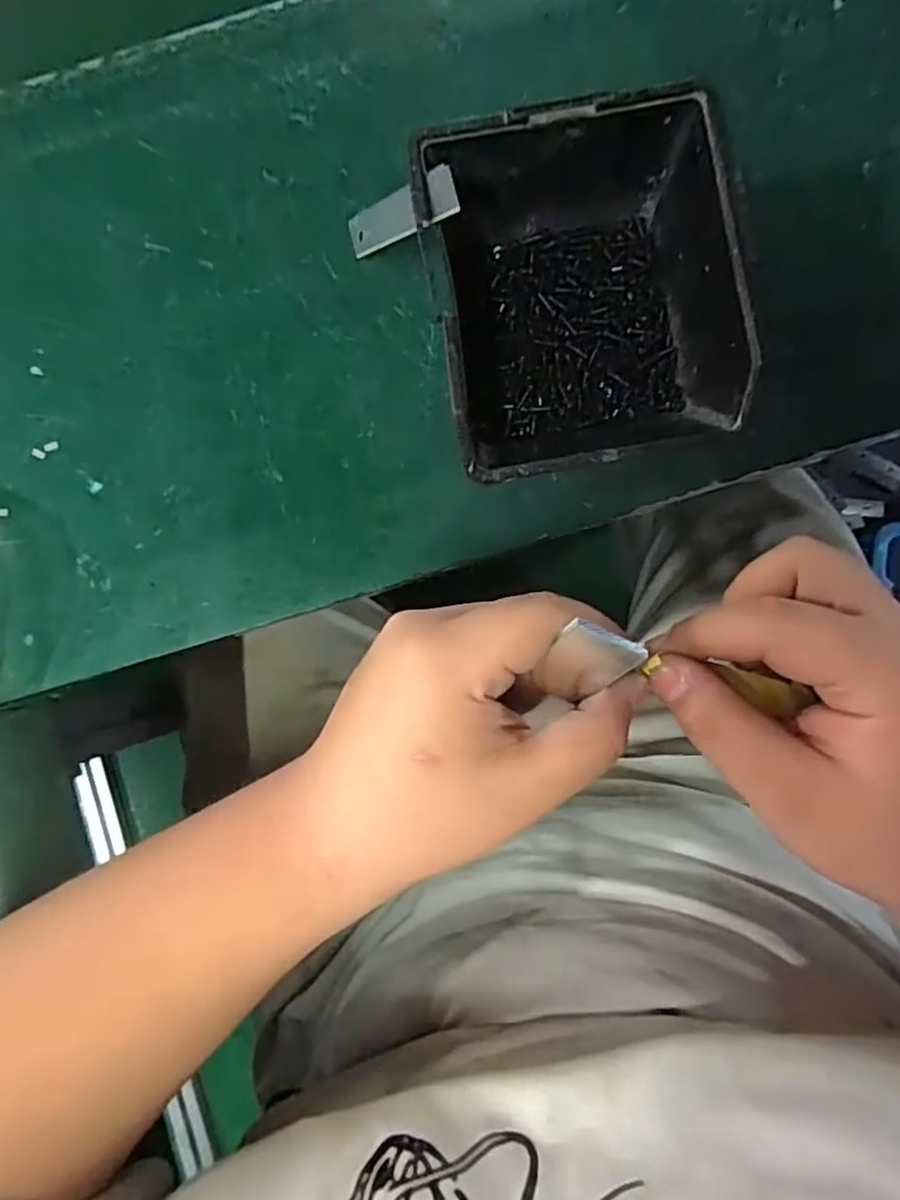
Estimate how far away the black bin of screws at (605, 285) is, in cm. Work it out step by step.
Edges: (550, 103), (621, 457)
True span: about 15.0 cm
Apparent span = sqrt((621 - 550)^2 + (457 - 103)^2) = 361 px
Focal length: about 660 px
Depth = focal length * true span / apparent span = 660 * 15.0 / 361 = 27.4 cm
